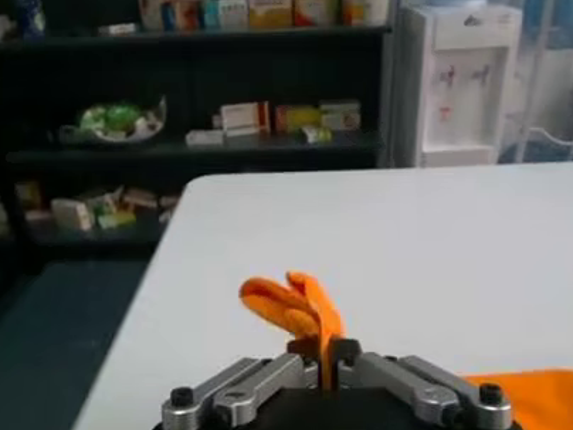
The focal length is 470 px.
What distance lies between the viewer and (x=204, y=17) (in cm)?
164.7

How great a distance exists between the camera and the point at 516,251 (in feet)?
1.436

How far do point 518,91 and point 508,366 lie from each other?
1732 mm

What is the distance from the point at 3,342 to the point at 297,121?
1.290 meters

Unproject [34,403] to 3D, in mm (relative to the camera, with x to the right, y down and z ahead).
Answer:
(-729, 546, 1337)

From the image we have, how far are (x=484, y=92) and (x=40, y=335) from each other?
1694 mm

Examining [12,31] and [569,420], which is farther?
[12,31]

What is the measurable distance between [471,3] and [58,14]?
1.422m

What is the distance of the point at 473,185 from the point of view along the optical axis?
1.850 feet

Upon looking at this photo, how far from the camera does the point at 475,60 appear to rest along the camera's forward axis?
143.9 centimetres

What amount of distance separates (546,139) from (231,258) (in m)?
1.790

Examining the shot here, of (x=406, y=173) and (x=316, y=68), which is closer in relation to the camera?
(x=406, y=173)

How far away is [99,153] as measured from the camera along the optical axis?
5.438 ft

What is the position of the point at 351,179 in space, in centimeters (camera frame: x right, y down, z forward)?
(8.3, -4.5, 59.9)

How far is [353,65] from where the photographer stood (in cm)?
177.1

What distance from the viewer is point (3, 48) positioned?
157.1 centimetres

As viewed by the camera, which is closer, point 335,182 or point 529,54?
point 335,182

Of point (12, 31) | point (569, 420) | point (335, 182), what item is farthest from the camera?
point (12, 31)

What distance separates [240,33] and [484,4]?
0.768 meters

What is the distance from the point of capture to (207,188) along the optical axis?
23.76 inches

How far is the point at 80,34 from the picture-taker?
162.4 centimetres

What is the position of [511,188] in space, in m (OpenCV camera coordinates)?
(0.269, -0.032, 0.550)

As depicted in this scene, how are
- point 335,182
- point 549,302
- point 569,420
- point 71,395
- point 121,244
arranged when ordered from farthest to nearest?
point 121,244 > point 71,395 > point 335,182 > point 549,302 > point 569,420
